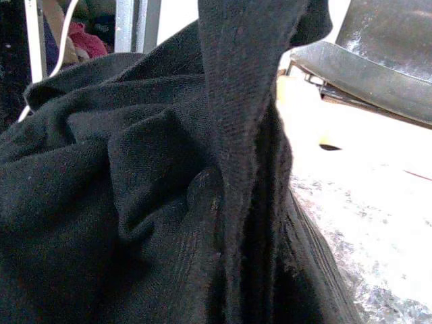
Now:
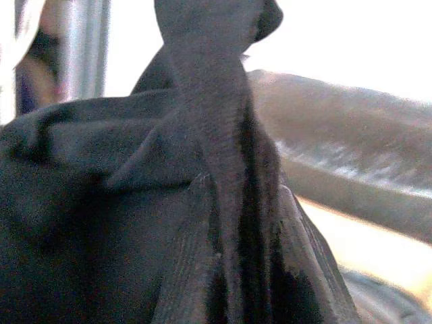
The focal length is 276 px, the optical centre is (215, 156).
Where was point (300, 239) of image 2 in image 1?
on the gripper
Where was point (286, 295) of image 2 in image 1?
on the gripper
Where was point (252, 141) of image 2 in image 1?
on the gripper
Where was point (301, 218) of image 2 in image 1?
on the gripper
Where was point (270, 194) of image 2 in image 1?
on the gripper
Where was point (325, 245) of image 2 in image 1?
on the gripper
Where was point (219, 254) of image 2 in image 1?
on the gripper
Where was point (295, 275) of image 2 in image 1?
on the gripper
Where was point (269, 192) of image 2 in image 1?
on the gripper
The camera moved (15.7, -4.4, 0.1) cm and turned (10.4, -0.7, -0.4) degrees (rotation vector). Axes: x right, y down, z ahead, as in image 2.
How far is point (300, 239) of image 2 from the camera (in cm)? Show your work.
Match in image 1: it moves with the camera, so can't triangulate
Depth by eye ≈ 6.3 cm
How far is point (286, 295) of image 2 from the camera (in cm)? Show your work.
Match in image 1: it moves with the camera, so can't triangulate
Depth by eye ≈ 5.9 cm
